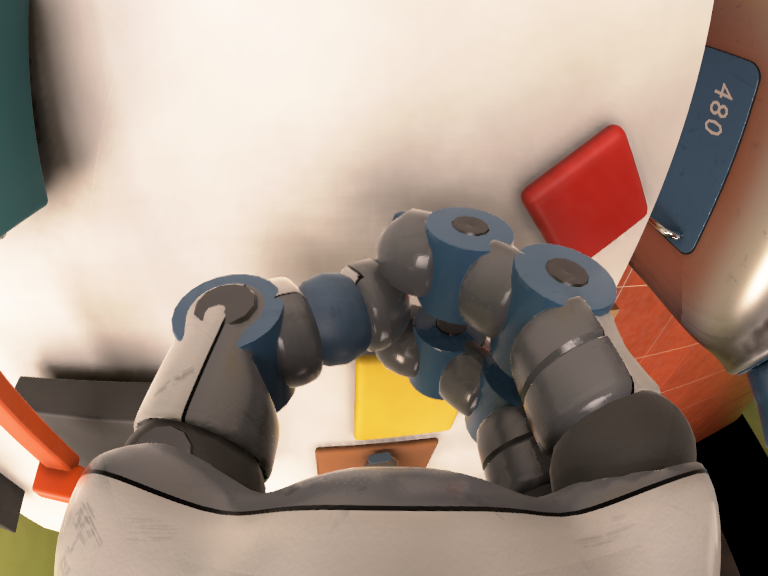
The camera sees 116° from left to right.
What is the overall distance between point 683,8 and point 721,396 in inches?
192.88

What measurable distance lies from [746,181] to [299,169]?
0.318 metres

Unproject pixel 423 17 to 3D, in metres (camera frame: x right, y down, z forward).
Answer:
(0.011, -0.073, 0.084)

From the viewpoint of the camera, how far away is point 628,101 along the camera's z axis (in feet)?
0.345

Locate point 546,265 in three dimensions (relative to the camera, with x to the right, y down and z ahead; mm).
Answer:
(33, -5, 72)

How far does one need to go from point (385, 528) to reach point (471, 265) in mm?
60

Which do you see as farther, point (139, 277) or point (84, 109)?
point (139, 277)

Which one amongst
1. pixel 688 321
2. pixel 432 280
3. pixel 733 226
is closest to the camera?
pixel 432 280

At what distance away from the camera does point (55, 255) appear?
0.355 ft

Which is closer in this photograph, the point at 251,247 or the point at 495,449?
the point at 495,449

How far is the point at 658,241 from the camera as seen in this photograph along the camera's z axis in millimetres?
297

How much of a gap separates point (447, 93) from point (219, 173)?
0.237 feet

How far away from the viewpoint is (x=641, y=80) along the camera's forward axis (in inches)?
3.93

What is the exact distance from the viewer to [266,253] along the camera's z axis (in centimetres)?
12.6

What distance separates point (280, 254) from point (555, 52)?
113mm

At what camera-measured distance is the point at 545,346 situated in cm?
6.0

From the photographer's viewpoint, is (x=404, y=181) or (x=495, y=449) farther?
(x=404, y=181)

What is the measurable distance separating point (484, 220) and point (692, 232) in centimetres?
29.5

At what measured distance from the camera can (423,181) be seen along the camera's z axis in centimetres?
11.8

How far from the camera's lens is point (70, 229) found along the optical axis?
104mm

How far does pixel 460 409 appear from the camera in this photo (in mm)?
98

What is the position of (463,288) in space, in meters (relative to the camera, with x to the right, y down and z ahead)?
(0.017, 0.000, 0.080)

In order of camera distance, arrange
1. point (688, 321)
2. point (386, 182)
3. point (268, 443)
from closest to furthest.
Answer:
point (268, 443) → point (386, 182) → point (688, 321)
